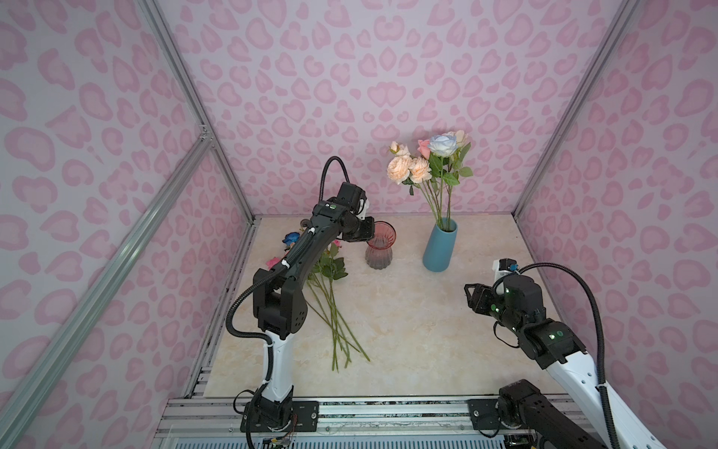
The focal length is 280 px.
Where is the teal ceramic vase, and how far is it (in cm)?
(437, 257), 103.4 cm
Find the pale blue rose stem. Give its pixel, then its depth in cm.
(442, 146), 73.2 cm
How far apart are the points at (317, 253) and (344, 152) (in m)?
0.556
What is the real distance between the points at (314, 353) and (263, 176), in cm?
70.0
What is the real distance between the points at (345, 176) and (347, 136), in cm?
25.0
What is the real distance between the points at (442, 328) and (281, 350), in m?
0.535
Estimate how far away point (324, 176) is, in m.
0.720
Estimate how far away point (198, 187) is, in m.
0.936
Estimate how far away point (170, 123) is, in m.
0.799
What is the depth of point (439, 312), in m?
0.945
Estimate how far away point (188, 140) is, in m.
0.873
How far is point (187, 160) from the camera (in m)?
0.839
